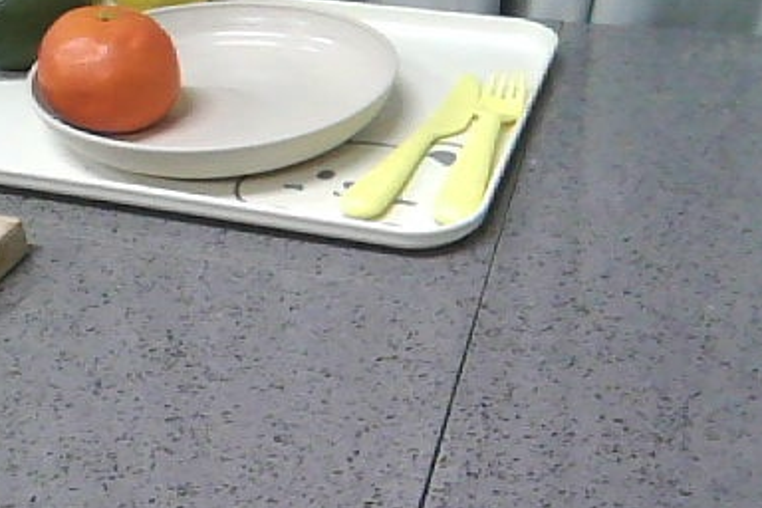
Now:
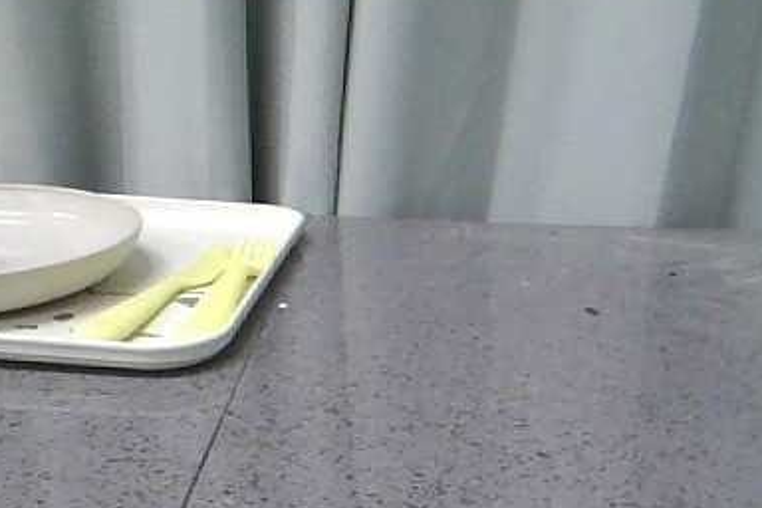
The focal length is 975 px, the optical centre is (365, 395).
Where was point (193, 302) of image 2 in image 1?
[446, 159]
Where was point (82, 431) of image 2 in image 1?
[352, 321]
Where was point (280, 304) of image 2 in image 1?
[531, 160]
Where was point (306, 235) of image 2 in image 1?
[558, 55]
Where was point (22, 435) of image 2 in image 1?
[302, 322]
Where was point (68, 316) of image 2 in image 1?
[330, 174]
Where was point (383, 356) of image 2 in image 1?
[636, 238]
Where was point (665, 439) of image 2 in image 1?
out of view
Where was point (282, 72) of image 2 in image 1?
out of view
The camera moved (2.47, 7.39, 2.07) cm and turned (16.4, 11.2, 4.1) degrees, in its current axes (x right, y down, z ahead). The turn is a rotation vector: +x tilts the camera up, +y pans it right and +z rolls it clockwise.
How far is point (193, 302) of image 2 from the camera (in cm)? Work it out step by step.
Same point in image 1: (446, 159)
Lens distortion: small
Corrected for the turn = (446, 159) rotated by (-16.4, -11.2, -4.1) degrees = (247, 445)
Disparity in y = 445 - 302 = 143 px
Pixels from centre = 445 - 395 = 50 px
Depth = (focal length * move down - pixels from centre * move ahead) / disparity = (975 * 7.39 - 50 * 2.07) / 143 = (7205.25 - 103.5) / 143 = 7101.75 / 143 = 49.7 cm
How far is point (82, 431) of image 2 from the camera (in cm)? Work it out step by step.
Same point in image 1: (352, 321)
Lens distortion: small
Corrected for the turn = (352, 321) rotated by (-16.4, -11.2, -4.1) degrees = (160, 614)
Disparity in y = 614 - 431 = 183 px
Pixels from centre = 614 - 395 = 219 px
Depth = (focal length * move down - pixels from centre * move ahead) / disparity = (975 * 7.39 - 219 * 2.07) / 183 = (7205.25 - 453.33) / 183 = 6751.92 / 183 = 36.9 cm
